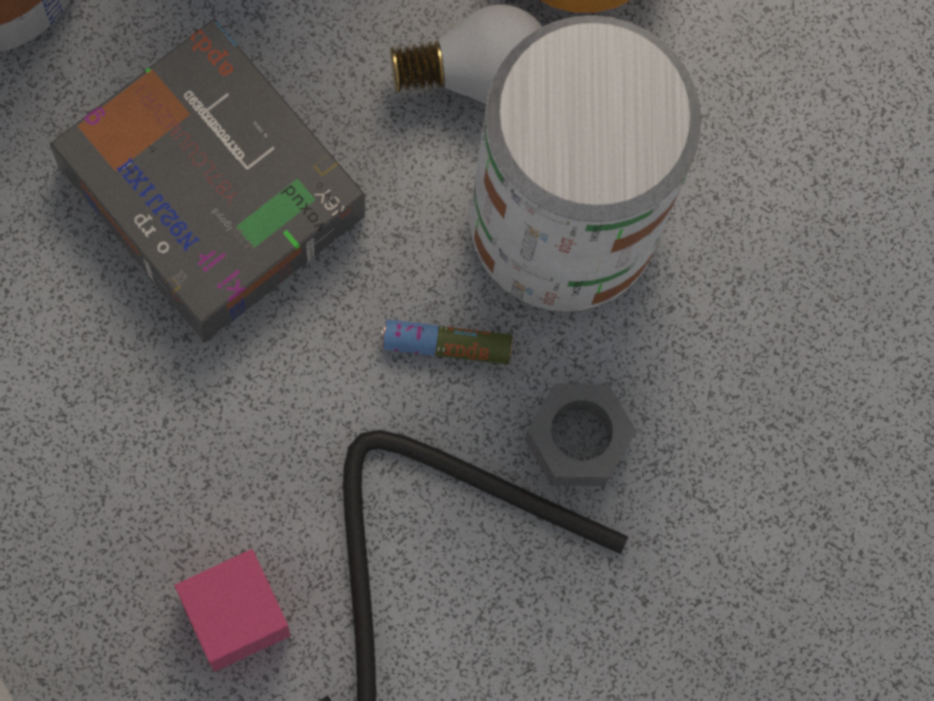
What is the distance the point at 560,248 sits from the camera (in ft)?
2.670

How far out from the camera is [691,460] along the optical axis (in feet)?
2.903

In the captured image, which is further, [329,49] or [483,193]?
[329,49]

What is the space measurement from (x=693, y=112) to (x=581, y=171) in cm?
4.0

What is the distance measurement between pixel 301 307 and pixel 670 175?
0.548ft

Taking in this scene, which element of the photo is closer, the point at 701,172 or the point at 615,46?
the point at 615,46

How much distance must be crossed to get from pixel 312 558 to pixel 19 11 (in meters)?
0.211

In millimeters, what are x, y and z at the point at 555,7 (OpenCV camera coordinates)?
(31, -120, 900)

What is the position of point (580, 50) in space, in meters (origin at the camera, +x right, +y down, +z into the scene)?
(0.035, -0.092, 0.788)

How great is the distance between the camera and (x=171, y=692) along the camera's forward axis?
859mm

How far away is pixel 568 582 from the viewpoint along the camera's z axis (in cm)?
87.4

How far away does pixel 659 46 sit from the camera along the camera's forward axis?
0.790m

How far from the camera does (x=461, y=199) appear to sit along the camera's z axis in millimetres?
903

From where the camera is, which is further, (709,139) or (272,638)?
(709,139)

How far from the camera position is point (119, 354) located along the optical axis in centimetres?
88.5

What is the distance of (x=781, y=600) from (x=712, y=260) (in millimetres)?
121

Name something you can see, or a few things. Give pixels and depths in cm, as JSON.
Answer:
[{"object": "battery", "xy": [447, 342], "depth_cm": 88.0}, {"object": "can", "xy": [581, 161], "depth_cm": 78.0}]

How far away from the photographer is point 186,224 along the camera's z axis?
34.12 inches
